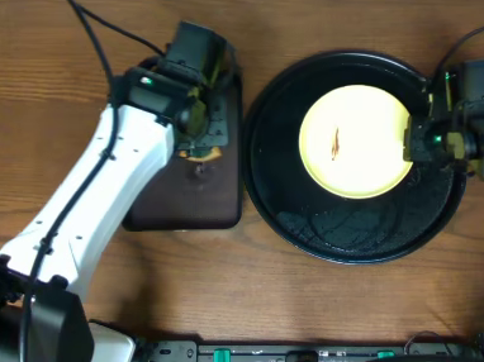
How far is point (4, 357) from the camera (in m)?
0.440
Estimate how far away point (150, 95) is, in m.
0.548
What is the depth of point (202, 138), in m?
0.730
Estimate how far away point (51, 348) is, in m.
0.413
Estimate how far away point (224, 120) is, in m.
0.730
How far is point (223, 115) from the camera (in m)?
0.731
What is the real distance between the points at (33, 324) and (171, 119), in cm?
21.0
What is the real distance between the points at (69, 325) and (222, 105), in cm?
37.0
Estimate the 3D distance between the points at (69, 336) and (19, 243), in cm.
7.9
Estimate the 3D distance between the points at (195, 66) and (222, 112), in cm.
13.0
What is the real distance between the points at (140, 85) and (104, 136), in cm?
6.7
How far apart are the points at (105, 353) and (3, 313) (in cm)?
17.6
